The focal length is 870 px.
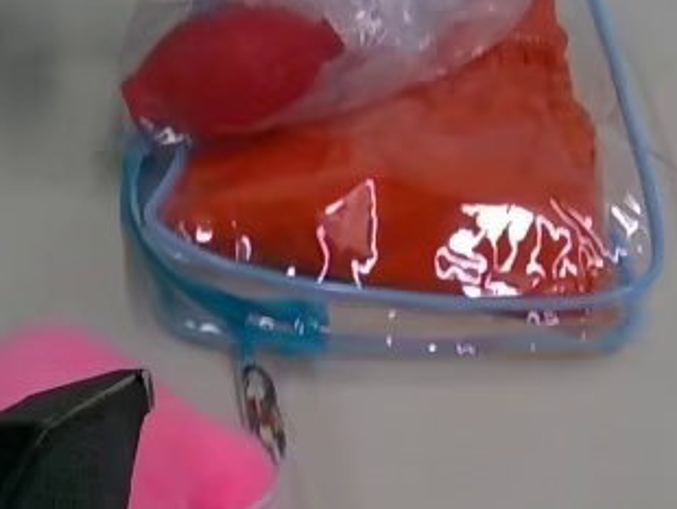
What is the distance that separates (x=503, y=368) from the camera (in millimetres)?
294

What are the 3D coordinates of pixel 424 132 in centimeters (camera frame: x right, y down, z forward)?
(3.4, -4.7, 34.2)

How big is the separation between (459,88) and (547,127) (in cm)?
4.1

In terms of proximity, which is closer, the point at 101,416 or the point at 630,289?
the point at 101,416

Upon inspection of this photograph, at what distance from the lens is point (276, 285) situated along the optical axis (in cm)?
28.0

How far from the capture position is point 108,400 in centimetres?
8.9

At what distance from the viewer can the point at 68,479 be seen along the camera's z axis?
0.08 meters

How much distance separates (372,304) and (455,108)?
10.5 centimetres

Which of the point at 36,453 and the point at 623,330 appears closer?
the point at 36,453

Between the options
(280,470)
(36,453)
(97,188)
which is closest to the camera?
(36,453)

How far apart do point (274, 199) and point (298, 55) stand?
2.71 inches

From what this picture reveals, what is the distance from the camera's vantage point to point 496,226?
0.990 feet

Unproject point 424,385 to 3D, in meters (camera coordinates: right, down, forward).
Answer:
(0.029, 0.044, 0.289)

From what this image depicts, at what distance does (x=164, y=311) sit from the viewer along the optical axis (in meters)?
0.31

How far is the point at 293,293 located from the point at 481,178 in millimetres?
86

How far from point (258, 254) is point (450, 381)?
0.254ft

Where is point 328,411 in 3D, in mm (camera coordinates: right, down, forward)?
(-3, 52, 281)

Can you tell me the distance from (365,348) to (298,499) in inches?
2.41

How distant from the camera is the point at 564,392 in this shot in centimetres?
28.6

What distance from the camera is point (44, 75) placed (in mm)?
427

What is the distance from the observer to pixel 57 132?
39.2 cm

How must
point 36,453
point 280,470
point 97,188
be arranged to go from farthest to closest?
point 97,188, point 280,470, point 36,453
